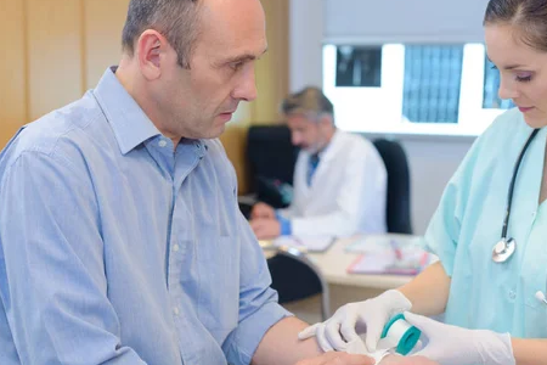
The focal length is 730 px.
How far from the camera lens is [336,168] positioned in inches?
147

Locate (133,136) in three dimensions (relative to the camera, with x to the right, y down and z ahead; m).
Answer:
(-0.24, -0.08, 1.26)

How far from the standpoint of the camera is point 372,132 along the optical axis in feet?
16.8

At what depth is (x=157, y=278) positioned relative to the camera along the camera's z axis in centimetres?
126

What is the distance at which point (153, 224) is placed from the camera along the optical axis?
4.16 feet

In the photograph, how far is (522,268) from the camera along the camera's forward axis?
4.58 ft

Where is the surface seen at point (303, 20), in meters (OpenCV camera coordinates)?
(0.21, -1.16, 5.22)

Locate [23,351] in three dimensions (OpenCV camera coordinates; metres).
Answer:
(-0.39, 0.26, 1.14)

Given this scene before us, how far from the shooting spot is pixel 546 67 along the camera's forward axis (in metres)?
1.36

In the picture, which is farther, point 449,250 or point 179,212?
point 449,250

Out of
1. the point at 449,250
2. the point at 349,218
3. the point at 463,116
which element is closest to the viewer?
the point at 449,250

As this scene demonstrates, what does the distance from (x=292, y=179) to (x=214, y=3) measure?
320cm

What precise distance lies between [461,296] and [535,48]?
21.1 inches

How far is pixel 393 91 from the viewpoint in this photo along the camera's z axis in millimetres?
5053

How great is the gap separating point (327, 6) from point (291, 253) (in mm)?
2776

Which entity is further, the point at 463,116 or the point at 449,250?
the point at 463,116

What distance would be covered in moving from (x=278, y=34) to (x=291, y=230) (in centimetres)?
215

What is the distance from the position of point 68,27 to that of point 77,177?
6.50 feet

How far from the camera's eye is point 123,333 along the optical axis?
1207mm

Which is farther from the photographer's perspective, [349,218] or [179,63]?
[349,218]

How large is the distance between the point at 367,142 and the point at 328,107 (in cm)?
29

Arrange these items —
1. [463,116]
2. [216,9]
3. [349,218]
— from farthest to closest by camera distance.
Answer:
[463,116] → [349,218] → [216,9]

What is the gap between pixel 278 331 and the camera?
152 centimetres
